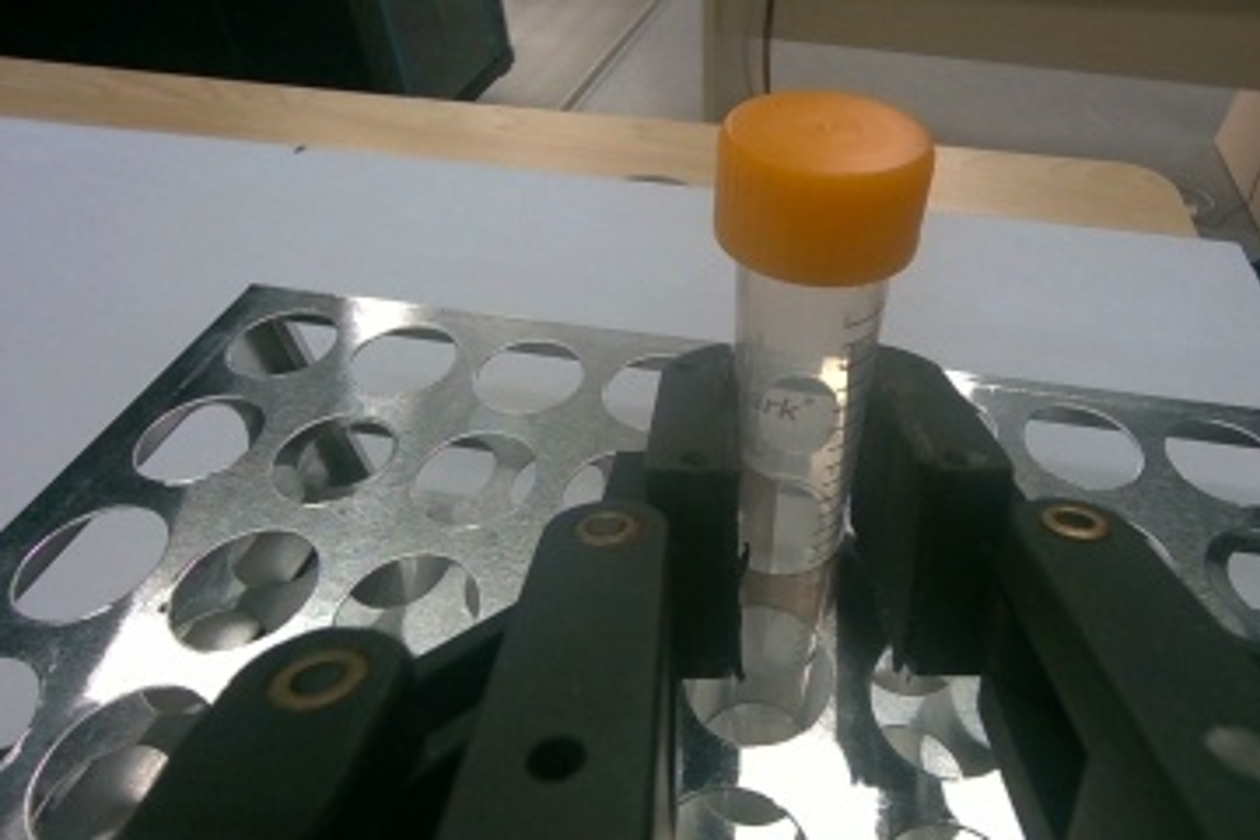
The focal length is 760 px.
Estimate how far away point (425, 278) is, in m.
0.274
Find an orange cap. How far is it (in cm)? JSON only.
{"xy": [827, 152], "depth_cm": 6.4}
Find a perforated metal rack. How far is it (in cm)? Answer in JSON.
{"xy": [358, 519], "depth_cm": 11.0}
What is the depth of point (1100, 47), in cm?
124.9
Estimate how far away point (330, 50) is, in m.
1.292
